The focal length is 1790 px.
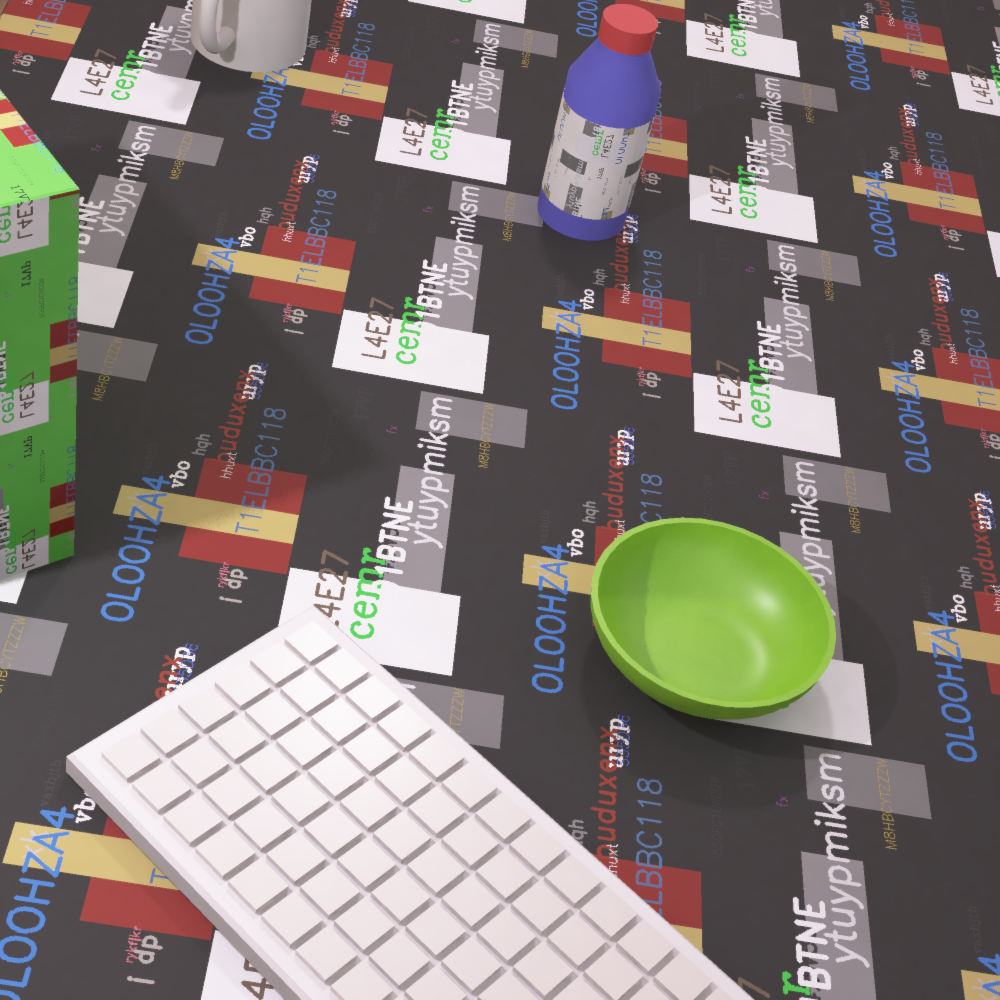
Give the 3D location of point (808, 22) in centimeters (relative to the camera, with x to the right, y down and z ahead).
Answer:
(21.7, -33.6, 125.6)

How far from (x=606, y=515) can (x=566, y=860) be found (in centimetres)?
21.5

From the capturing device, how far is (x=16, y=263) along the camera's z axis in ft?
2.158

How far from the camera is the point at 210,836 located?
68.2 centimetres

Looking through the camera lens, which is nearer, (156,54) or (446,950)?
(446,950)

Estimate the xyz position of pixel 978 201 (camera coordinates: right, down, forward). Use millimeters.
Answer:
(302, -188, 1128)

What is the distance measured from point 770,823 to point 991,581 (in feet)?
0.677

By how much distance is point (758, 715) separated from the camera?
762 millimetres

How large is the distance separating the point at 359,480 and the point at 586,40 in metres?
0.461

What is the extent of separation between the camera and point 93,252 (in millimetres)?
938

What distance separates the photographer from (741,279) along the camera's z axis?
40.31 inches

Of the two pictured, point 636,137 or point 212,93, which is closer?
point 636,137

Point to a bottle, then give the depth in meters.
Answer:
[602,128], 0.972 meters

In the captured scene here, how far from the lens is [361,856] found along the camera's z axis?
26.93 inches

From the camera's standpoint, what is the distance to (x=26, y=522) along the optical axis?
0.755 metres

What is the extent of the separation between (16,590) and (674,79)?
1.974 ft

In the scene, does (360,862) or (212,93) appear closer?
(360,862)

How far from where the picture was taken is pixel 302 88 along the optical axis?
3.554 ft
